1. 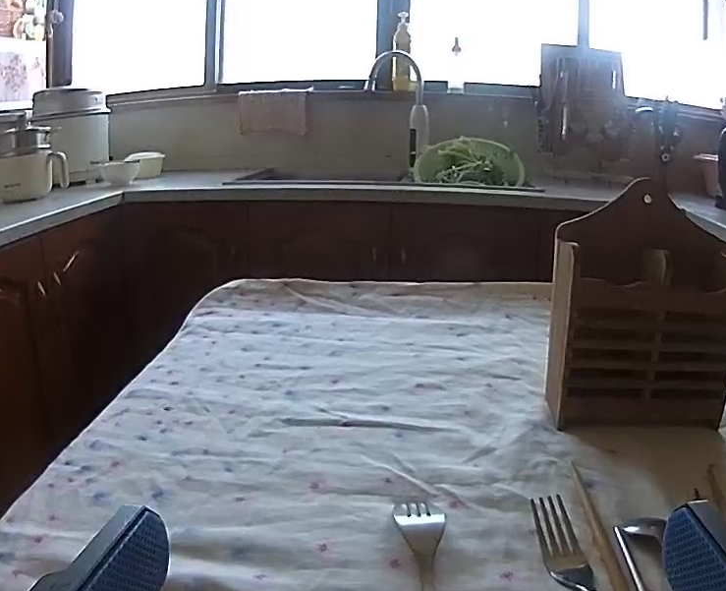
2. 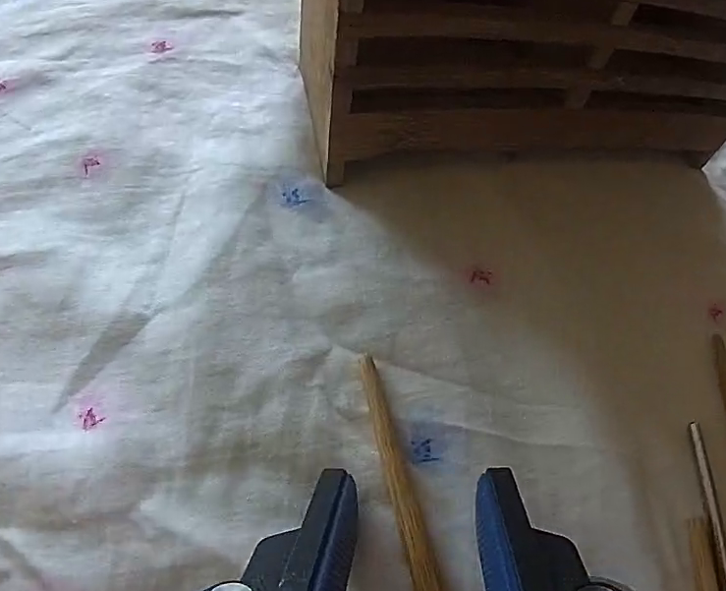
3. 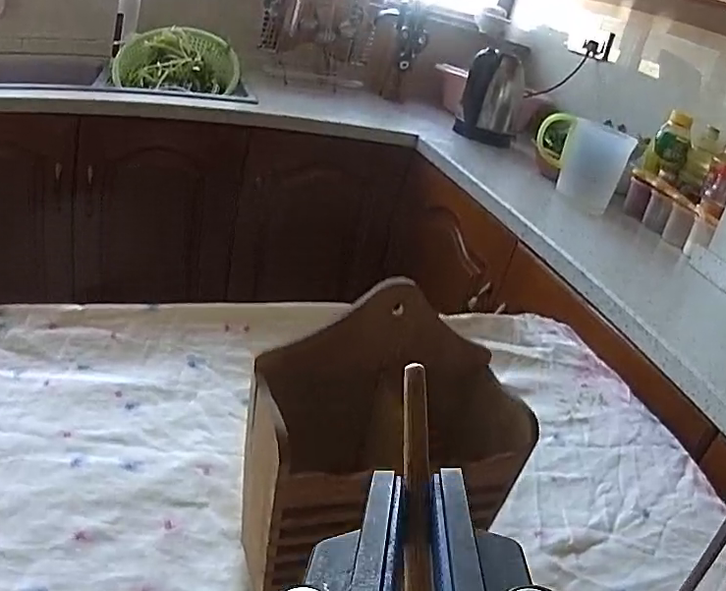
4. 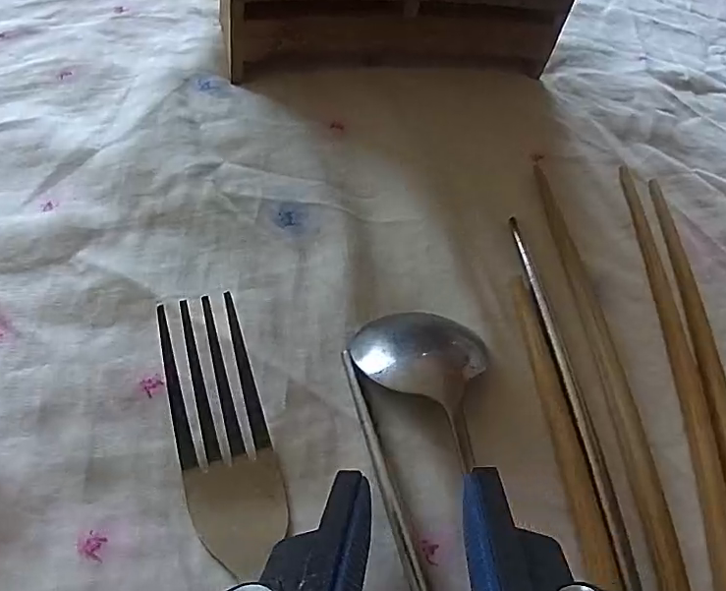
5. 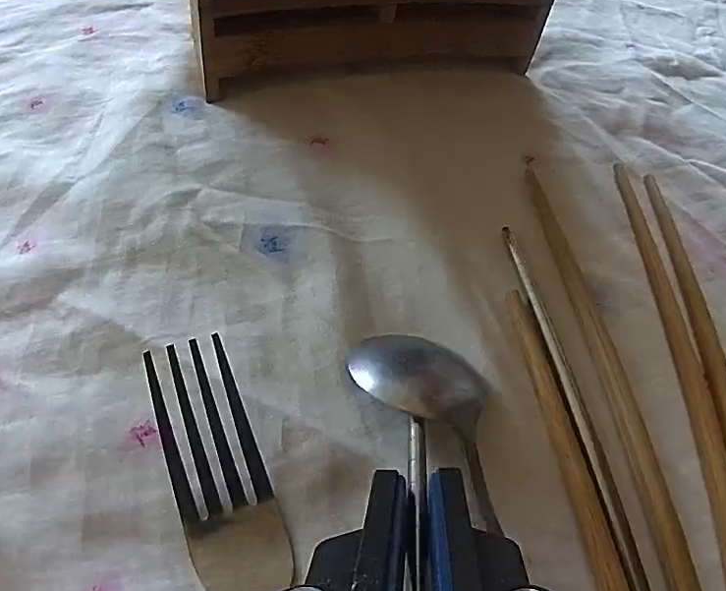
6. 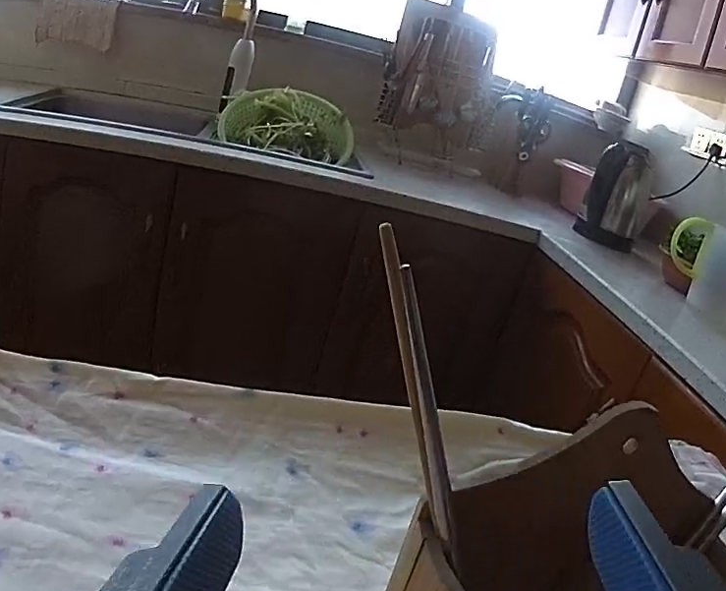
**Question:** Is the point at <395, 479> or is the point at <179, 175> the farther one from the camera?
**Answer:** point at <179, 175>

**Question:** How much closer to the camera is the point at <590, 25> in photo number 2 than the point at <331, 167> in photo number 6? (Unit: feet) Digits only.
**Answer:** 3.4

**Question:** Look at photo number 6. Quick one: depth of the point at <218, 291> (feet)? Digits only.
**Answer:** 3.8

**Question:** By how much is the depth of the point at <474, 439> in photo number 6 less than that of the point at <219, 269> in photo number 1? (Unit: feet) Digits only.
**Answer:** 3.4

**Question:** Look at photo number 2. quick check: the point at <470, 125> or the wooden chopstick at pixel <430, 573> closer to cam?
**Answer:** wooden chopstick at pixel <430, 573>

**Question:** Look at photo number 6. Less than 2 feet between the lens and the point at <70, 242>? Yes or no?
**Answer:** No.

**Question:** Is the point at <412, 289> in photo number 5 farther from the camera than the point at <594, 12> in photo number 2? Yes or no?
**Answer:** Yes.

